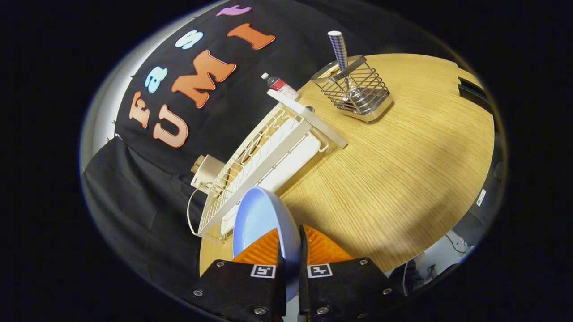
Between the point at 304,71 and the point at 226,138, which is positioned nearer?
the point at 304,71

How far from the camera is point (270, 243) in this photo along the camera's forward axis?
10.7cm

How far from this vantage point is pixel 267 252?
94mm

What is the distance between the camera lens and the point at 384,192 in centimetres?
15.3

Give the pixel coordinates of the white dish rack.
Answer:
(264, 156)

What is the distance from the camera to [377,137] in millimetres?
199

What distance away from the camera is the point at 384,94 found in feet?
0.546

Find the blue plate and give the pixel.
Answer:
[260,219]

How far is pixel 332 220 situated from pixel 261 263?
13.7cm

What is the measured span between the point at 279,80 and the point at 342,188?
0.499 meters

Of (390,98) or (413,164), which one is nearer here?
(413,164)

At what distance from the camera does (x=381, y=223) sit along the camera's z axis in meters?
0.134

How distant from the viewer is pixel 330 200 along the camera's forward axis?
21.2 centimetres

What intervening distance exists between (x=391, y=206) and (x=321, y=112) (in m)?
0.324

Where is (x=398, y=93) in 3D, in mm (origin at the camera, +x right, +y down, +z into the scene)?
(214, -165, 190)

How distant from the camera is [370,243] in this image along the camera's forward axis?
128mm

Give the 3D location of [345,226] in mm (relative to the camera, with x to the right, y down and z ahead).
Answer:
(73, 89, 169)

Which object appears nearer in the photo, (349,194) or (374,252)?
(374,252)

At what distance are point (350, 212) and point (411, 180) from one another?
0.095m
